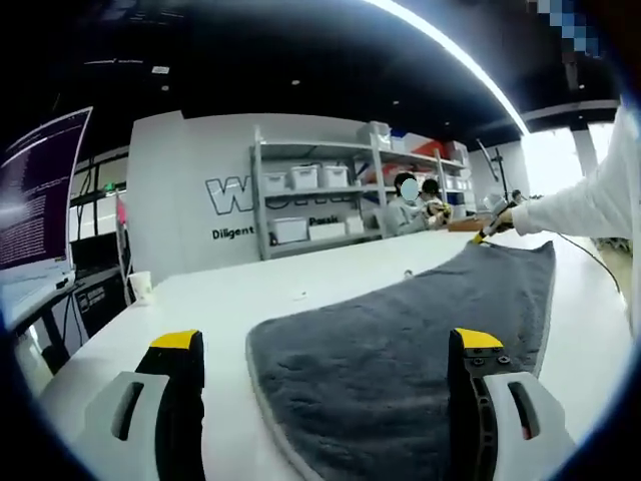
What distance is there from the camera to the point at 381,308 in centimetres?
29.6

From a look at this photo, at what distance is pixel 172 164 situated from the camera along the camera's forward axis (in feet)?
6.567

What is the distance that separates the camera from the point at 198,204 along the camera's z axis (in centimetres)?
224.8

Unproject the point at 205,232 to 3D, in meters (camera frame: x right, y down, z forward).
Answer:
(-1.432, -0.085, 2.303)

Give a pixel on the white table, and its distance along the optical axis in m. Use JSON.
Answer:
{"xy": [300, 290], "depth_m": 0.484}

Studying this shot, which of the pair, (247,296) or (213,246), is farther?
(213,246)

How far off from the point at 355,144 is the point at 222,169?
5.565 ft

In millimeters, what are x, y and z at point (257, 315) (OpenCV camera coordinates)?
(-119, 136, 356)

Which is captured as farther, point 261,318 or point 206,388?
point 261,318

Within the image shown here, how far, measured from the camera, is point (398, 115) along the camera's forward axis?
3.131 meters

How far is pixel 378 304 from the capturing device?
0.313 m

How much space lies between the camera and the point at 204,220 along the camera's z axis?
229.2 centimetres

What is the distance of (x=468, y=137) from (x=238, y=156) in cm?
527.3

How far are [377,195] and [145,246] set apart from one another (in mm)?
3342

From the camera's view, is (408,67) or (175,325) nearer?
(175,325)

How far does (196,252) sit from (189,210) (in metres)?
0.507

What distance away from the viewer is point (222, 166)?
2365 millimetres

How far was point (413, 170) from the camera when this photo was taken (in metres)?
3.762
